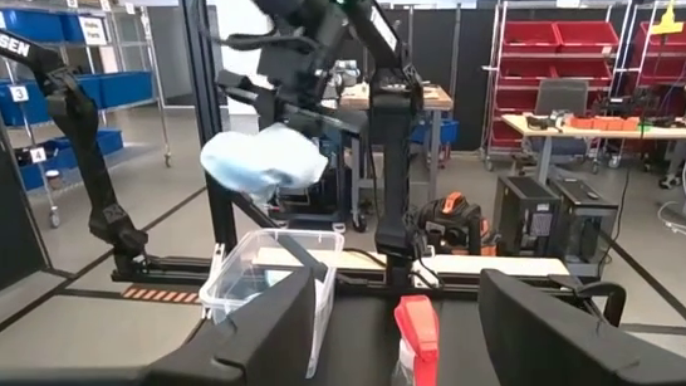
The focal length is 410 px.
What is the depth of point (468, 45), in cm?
411.2
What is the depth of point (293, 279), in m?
0.10
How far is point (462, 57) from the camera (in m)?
4.16
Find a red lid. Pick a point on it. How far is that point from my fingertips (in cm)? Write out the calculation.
Where the fingertips would meet: pixel (400, 284), depth ~ 10.9 cm
Red lid: pixel (416, 317), depth ~ 34.1 cm
Ahead = object depth - fingertip depth = 34.1 - 10.9 = 23.2 cm
Right of the fingertips ~ 3.6 cm
Down from the fingertips ~ 6.8 cm
Straight-line distance = sqrt(ahead**2 + right**2 + down**2) = sqrt(23.2**2 + 3.6**2 + 6.8**2) = 24.4 cm
